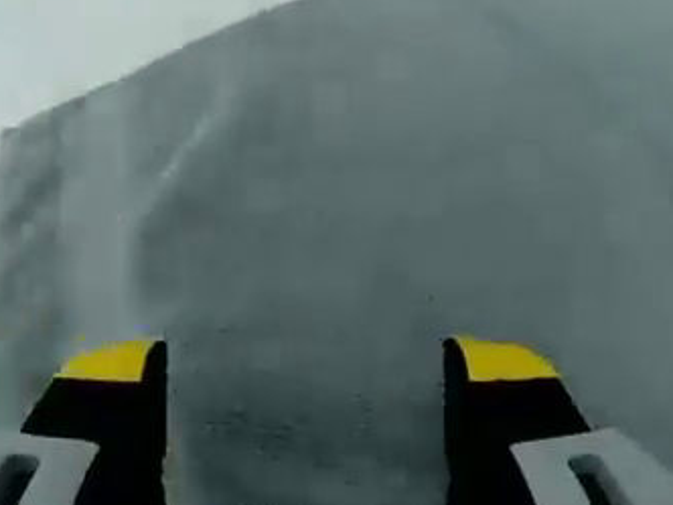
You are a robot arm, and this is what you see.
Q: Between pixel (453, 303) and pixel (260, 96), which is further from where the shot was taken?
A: pixel (260, 96)
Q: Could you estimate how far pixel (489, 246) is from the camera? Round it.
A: 0.16 m
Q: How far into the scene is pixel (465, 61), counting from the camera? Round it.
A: 0.21 m
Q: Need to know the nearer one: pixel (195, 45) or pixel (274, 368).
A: pixel (274, 368)
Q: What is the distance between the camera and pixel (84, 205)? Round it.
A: 0.19 m
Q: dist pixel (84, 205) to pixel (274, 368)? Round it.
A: 0.13 m
